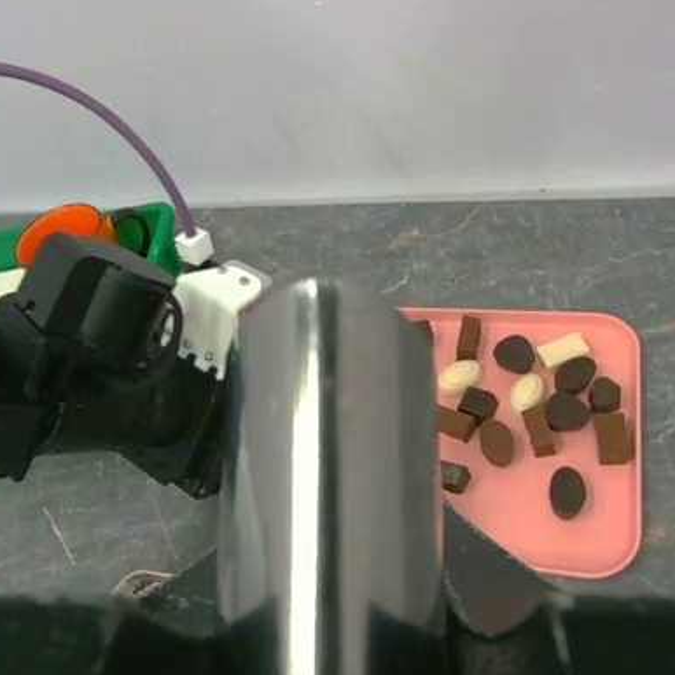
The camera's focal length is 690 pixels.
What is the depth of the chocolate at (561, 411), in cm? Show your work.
Physical size ≈ 3.3 cm
Endpoints: (544, 411), (590, 411)
Size in the image = 590 - 544 = 46 px
Distance = focal length · physical size / size in the image = 690 · 3.3 / 46 = 49.5 cm
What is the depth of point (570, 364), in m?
0.529
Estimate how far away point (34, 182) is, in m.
0.831
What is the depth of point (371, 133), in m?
0.678
